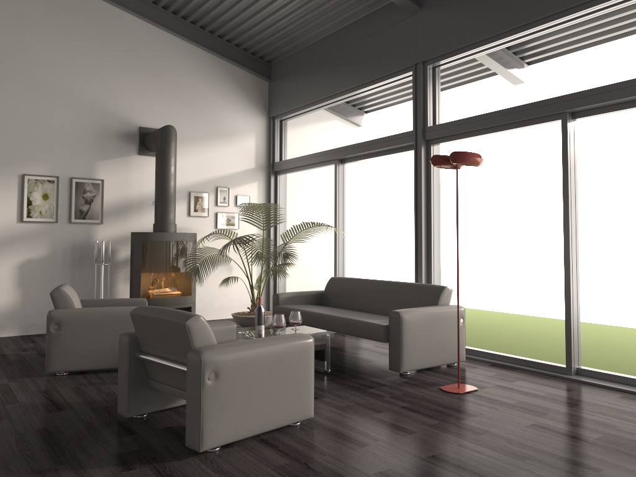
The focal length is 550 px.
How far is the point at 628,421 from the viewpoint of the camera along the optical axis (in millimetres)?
3426

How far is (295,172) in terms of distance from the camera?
818 cm

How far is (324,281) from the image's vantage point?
9.13 metres

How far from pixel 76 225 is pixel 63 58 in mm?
2118

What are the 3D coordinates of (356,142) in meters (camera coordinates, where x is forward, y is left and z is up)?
(9.64, -0.67, 1.31)

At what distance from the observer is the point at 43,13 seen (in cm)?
681

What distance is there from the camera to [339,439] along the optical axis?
3089mm

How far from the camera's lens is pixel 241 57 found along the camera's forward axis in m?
8.38

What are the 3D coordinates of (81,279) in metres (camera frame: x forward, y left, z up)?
(6.95, 2.99, -0.79)

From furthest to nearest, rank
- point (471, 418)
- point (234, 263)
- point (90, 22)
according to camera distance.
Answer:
point (234, 263), point (90, 22), point (471, 418)

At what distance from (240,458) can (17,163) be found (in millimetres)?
5288

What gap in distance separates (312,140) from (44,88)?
4.03 meters

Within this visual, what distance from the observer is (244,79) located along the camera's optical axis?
8401mm

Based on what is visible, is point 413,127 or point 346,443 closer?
point 346,443

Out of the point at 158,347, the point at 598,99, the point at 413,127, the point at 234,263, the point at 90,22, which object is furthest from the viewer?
the point at 234,263

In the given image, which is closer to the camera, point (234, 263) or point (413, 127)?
point (413, 127)

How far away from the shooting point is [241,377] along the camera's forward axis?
9.78 ft

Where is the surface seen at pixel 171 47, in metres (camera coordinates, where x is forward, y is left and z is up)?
(7.75, 2.07, 2.39)

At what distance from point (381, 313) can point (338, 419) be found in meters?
2.25

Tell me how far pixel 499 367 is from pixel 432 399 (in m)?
1.28

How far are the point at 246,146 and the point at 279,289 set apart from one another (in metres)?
2.25

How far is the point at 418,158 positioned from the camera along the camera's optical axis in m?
5.96

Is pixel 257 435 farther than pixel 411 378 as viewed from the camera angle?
No
